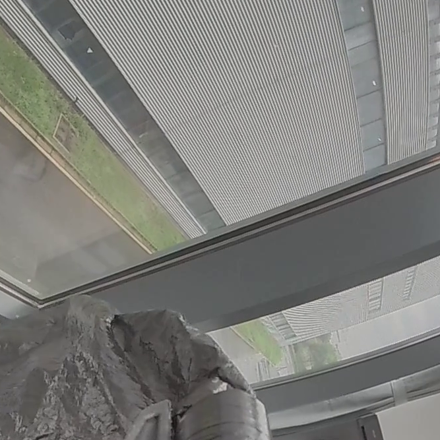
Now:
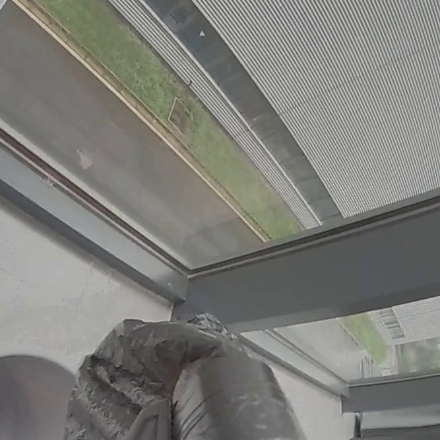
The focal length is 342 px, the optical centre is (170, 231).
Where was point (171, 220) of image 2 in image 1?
[11, 253]
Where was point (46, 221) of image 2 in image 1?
out of view
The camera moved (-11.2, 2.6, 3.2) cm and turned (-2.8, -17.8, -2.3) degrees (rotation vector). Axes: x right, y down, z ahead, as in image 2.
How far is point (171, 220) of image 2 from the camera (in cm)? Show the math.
Same point in image 1: (11, 253)
Lens distortion: too large to triangulate
Depth by eye ≈ 71.4 cm
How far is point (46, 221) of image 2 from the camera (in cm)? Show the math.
Same point in image 1: out of view, so can't triangulate
Depth by eye ≈ 61.8 cm
